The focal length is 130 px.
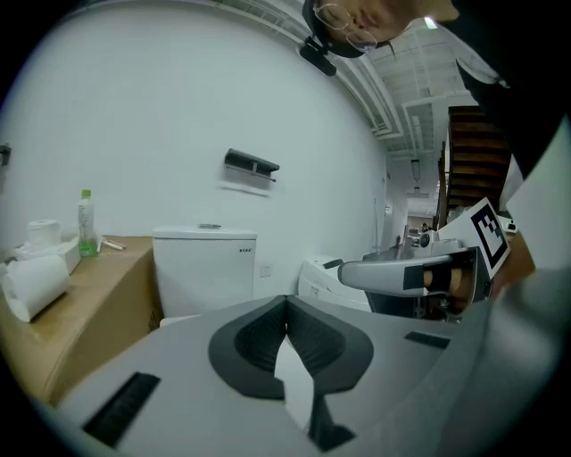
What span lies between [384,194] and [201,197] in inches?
116.88

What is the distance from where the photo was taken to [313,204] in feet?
3.42

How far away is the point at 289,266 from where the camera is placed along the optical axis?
0.96 m

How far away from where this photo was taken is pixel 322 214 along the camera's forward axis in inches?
44.27

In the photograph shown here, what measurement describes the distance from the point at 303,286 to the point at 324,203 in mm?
694

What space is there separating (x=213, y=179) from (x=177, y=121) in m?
0.36

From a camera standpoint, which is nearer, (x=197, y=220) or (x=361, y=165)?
(x=197, y=220)

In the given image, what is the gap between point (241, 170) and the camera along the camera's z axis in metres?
0.65

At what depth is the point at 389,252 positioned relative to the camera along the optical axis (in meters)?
2.89

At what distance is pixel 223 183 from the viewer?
2.084ft

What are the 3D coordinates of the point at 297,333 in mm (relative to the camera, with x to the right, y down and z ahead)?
(10, 75, 82)

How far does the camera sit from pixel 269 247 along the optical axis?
0.84 metres

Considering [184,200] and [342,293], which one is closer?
[184,200]

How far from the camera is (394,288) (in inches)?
3.40

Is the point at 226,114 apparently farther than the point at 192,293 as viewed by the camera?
Yes

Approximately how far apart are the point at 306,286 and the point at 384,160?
2.99 metres

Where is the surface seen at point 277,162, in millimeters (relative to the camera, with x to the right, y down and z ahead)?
(-34, -424, 807)

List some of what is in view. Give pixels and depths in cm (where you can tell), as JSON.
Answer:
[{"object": "green bottle", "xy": [86, 223]}, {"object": "black bracket", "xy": [252, 164], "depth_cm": 67.4}]
